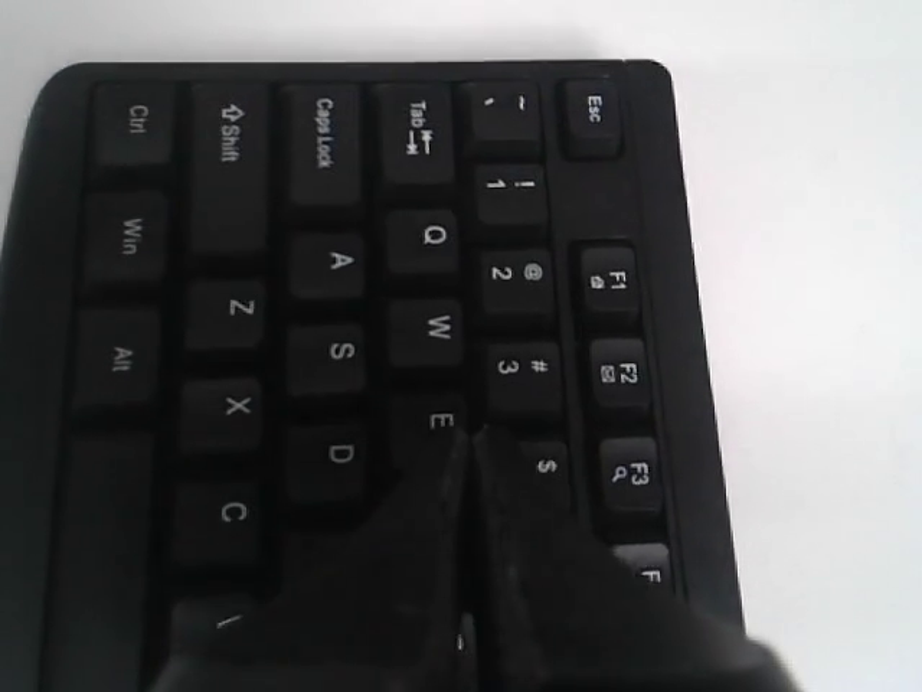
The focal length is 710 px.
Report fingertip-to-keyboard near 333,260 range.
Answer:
5.6 cm.
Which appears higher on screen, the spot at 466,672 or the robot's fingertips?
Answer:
The robot's fingertips.
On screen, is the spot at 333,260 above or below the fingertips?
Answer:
Above.
